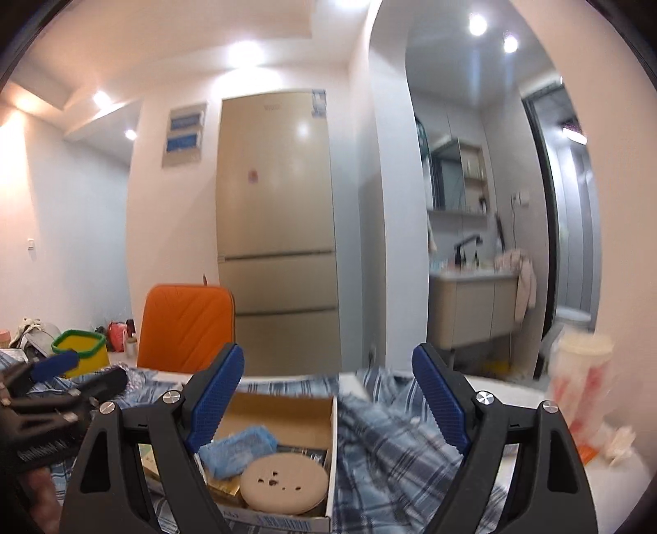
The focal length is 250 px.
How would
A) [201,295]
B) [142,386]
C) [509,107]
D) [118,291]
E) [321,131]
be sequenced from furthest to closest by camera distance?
1. [118,291]
2. [509,107]
3. [321,131]
4. [201,295]
5. [142,386]

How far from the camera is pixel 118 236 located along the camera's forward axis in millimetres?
2359

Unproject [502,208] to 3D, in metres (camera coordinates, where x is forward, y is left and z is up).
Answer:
(1.647, -1.423, 0.561)

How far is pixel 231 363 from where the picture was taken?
98mm

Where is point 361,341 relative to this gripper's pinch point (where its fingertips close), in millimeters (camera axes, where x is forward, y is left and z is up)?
(1539, -228, -401)

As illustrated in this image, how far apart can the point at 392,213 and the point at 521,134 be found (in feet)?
4.586

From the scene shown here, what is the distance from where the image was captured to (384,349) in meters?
1.242

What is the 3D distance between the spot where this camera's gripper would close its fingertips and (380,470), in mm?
197

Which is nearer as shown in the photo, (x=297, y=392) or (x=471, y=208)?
(x=297, y=392)

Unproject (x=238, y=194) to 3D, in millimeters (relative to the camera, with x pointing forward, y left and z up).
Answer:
(996, 386, 357)

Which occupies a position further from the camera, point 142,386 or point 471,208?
point 471,208

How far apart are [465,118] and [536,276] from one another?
1.427m

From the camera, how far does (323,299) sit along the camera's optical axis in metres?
1.082

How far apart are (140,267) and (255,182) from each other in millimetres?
1139

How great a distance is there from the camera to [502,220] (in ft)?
5.456

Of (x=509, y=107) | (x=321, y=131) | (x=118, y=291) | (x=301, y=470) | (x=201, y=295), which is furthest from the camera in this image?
(x=118, y=291)

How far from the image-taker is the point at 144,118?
1.292 m

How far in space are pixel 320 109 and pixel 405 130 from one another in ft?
1.523

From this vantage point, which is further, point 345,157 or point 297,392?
point 345,157

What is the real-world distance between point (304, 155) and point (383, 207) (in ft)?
1.468

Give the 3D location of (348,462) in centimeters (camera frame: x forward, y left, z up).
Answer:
(22.9, -2.3, -21.0)

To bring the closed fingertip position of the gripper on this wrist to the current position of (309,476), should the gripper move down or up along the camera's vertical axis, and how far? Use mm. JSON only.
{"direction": "down", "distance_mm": 142}

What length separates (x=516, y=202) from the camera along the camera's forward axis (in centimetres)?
148.5

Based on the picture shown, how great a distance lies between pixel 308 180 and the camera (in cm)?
103.2

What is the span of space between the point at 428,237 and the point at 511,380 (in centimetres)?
135.7

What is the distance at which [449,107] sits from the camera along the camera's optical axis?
1.597m

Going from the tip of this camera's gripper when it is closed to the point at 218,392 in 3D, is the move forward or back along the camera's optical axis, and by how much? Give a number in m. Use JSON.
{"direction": "back", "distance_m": 0.047}
